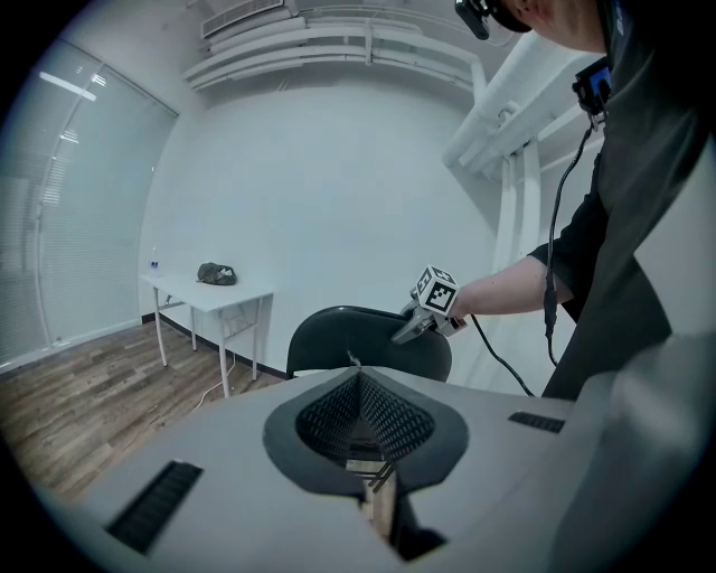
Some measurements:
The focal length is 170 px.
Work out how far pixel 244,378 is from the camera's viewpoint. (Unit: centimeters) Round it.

117

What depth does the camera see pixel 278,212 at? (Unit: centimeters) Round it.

117

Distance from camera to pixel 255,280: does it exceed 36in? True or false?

true

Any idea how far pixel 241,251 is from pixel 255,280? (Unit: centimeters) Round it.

28

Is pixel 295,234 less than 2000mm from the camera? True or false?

true

